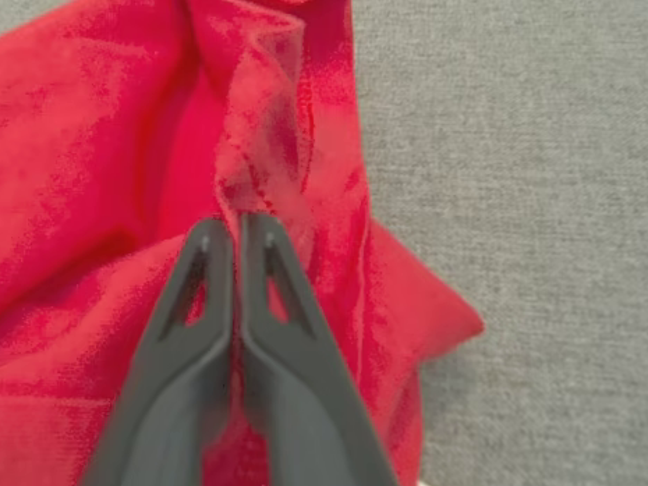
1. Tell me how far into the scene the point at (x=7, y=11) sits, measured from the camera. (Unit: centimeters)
The camera is separated from the point at (x=7, y=11) by 22.1 centimeters.
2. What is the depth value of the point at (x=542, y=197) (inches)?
From the viewpoint of this photo, the point at (x=542, y=197) is 6.5 inches away.
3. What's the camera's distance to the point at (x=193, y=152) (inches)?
The depth of the point at (x=193, y=152) is 6.2 inches.
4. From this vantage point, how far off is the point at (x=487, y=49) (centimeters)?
The estimated depth of the point at (x=487, y=49) from the camera is 19.8 centimeters.
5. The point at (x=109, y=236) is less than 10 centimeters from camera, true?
no
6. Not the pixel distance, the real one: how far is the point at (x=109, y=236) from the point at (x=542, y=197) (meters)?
Straight-line distance, the point at (x=109, y=236) to the point at (x=542, y=197): 0.097 meters.
